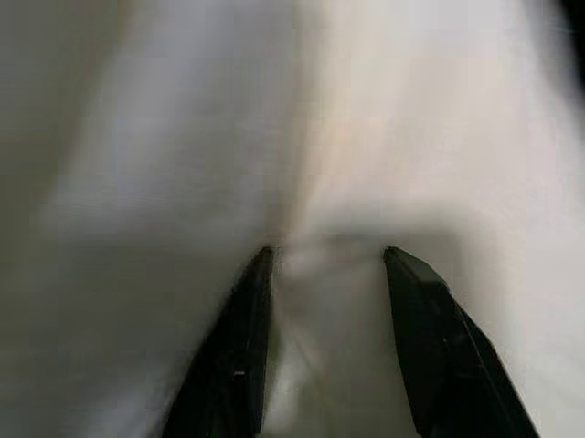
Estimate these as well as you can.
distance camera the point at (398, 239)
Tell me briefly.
11 centimetres, roughly.
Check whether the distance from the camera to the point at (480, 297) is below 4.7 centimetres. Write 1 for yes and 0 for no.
0
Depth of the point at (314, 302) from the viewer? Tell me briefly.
Close to 10 centimetres.
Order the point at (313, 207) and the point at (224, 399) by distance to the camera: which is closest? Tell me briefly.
Pretty sure it's the point at (224, 399).
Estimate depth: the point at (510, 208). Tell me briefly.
11 centimetres from the camera.
